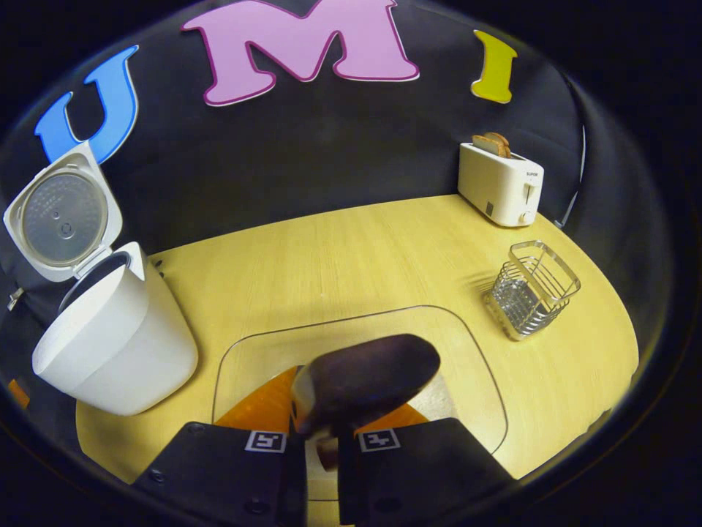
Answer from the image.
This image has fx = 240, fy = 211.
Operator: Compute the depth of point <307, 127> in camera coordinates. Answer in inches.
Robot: 13
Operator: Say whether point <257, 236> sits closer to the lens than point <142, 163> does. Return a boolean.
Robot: False
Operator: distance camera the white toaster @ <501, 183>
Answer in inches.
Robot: 15
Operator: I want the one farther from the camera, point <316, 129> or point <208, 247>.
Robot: point <208, 247>
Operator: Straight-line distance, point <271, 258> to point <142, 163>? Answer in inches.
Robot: 13
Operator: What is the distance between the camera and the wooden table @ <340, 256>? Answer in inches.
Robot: 17
